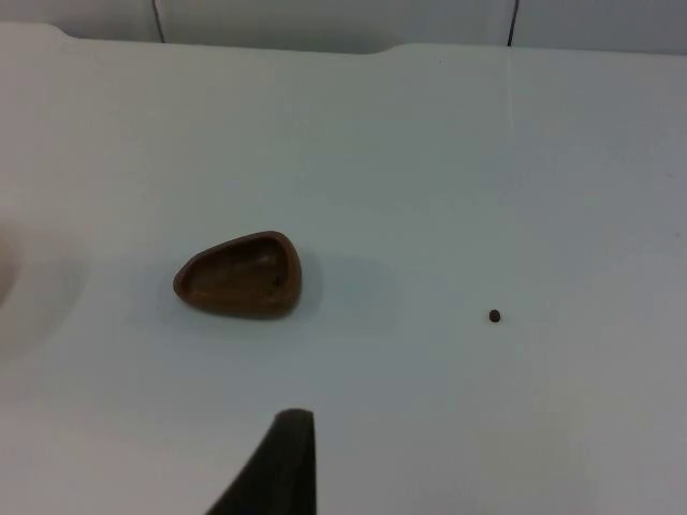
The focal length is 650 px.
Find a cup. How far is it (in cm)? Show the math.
Location: (240, 274)
Edge pixels: (176, 275), (301, 275)
Size in the image = 301 - 176 = 125 px
Physical size ≈ 9.3 cm
Distance = focal length · physical size / size in the image = 650 · 9.3 / 125 = 48.4 cm
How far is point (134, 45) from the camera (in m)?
0.736
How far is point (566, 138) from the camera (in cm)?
61.5
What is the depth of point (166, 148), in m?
0.615
